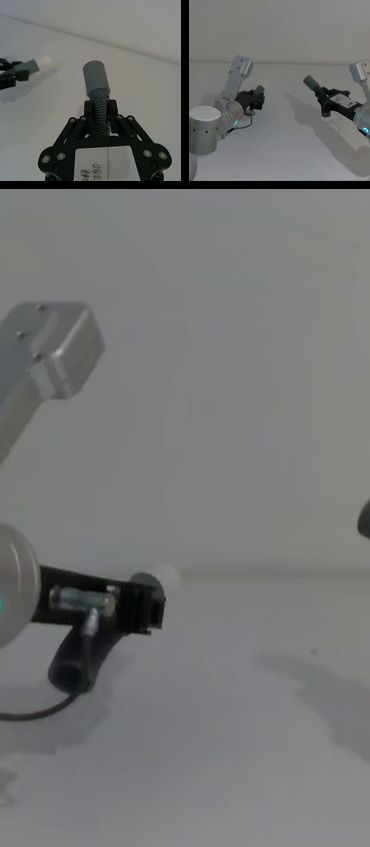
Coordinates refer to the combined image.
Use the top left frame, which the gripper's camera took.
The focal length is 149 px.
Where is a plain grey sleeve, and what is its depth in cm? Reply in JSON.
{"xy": [96, 77], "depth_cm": 18.6}
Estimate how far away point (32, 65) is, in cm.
29.1
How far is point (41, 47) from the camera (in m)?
0.427
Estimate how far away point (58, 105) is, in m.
0.290
